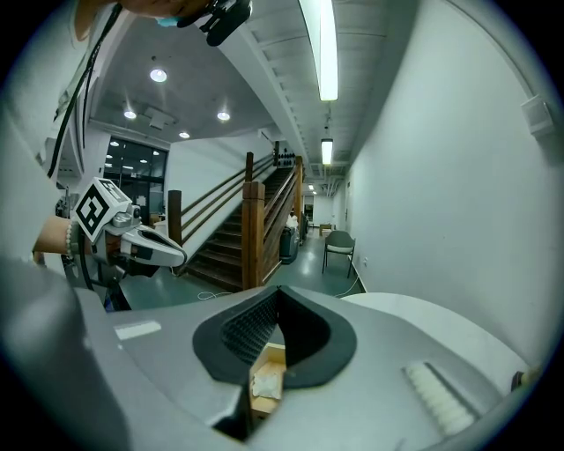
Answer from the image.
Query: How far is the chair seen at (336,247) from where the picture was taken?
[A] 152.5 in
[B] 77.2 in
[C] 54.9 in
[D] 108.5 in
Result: B
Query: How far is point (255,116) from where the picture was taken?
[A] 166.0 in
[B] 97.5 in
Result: A
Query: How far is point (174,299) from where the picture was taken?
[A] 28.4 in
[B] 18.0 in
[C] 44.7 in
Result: C
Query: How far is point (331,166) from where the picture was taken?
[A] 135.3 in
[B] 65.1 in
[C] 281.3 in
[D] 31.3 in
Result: A
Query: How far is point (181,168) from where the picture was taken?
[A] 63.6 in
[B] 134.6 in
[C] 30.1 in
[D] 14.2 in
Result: A
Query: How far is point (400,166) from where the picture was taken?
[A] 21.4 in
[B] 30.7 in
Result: B
